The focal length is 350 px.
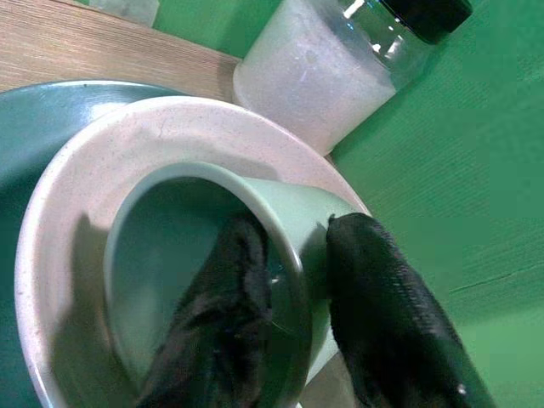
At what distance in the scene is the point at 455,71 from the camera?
0.814ft

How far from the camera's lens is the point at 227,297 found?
6.3cm

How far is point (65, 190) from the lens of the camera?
0.103 m

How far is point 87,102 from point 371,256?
15.4cm

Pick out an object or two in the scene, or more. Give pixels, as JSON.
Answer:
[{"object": "pale green cup", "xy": [161, 255]}]

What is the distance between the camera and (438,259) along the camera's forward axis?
267 mm

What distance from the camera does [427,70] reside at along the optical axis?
0.261 metres

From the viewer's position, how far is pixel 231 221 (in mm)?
82

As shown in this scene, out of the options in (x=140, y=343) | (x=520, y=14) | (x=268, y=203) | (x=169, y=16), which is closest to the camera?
(x=268, y=203)

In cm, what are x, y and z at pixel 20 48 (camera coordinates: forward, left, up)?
(19.0, 13.9, 8.4)

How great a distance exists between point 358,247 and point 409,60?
0.633 ft

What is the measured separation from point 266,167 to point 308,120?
88 millimetres

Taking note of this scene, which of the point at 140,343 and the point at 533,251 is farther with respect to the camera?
the point at 533,251

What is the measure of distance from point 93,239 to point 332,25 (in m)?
0.183

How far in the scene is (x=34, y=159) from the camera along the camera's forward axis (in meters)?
0.144

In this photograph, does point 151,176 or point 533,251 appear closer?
point 151,176

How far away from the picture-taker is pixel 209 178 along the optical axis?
3.72 inches

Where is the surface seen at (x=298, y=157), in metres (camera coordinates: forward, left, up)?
(0.183, -0.014, 0.023)
